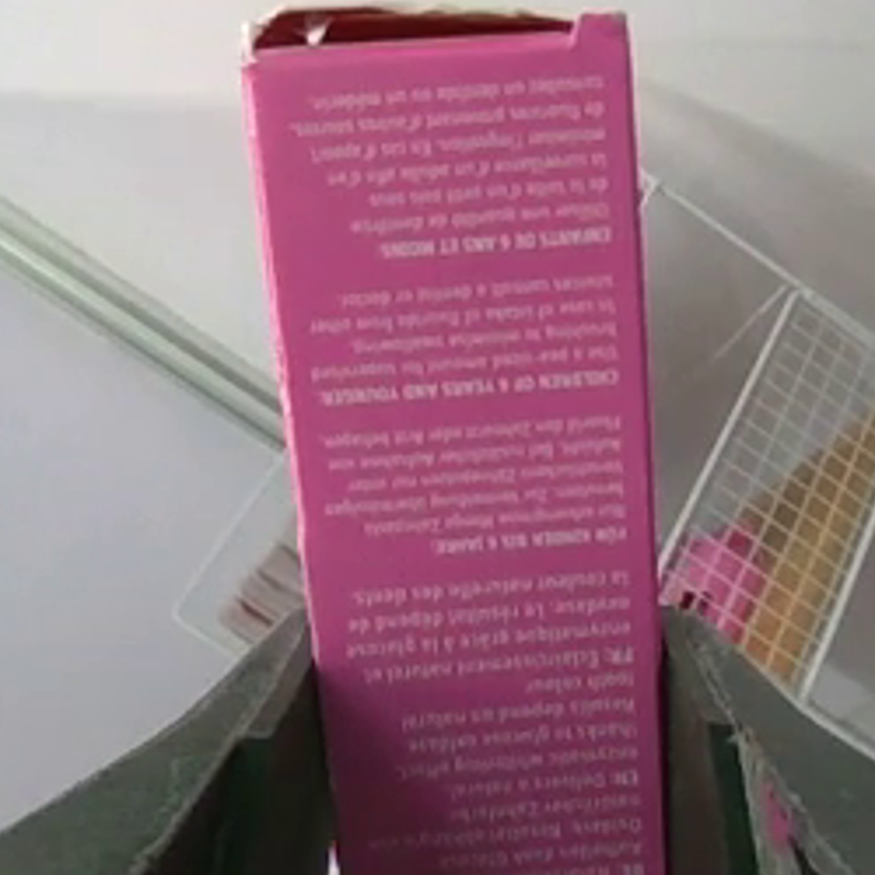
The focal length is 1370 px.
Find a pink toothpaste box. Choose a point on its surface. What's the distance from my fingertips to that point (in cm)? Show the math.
Where the fingertips would meet: at (497, 642), depth ≈ 14.9 cm
Pink toothpaste box: at (446, 152), depth ≈ 11.7 cm
Forward = object depth - fingertip depth = 11.7 - 14.9 = -3.2 cm
Right of the fingertips ≈ -0.4 cm
Down from the fingertips ≈ -4.6 cm
Total distance = √(forward² + right² + down²) = √((-3.2)² + (-0.4)² + (-4.6)²) = 5.6 cm
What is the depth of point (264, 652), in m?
0.13
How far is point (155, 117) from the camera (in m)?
0.82
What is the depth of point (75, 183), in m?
0.91
